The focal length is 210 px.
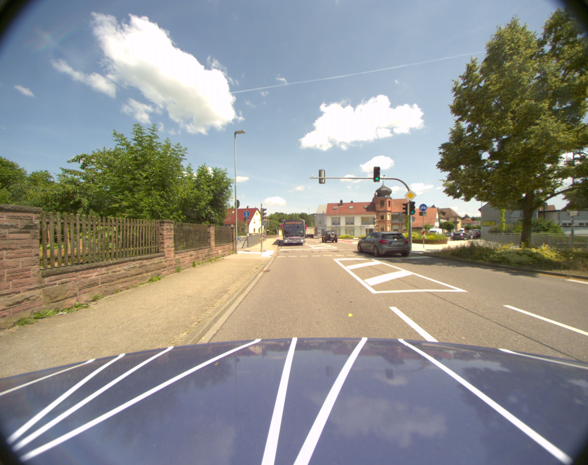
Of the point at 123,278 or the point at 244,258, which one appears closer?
the point at 123,278

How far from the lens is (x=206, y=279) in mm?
7025

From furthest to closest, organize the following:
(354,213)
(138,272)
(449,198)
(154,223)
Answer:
1. (354,213)
2. (449,198)
3. (154,223)
4. (138,272)

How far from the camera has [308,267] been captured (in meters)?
9.63

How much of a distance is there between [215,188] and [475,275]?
12.0 metres

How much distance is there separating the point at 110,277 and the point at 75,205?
9.10 metres

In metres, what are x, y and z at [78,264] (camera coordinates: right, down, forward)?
(-4.37, 0.60, 4.17)

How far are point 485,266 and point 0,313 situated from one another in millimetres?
13107

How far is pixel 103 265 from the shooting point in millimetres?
4719

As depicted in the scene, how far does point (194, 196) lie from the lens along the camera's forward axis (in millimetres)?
9724

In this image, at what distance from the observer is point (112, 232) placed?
495cm

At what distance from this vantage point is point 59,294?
3.72 m

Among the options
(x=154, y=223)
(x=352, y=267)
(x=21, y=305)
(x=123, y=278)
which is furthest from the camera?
(x=352, y=267)

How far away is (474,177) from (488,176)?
1.58 ft

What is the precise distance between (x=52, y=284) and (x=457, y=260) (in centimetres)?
1367

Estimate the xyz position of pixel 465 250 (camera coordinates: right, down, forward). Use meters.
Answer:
(8.40, 0.76, 10.21)

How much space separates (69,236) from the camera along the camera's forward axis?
158 inches

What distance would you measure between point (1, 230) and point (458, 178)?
13.9 meters

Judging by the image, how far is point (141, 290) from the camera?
18.1 feet

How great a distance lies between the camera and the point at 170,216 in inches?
328

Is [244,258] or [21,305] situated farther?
[244,258]

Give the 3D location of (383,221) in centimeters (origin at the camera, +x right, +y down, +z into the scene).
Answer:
(2156, -323, 5054)

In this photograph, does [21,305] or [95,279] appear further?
[95,279]
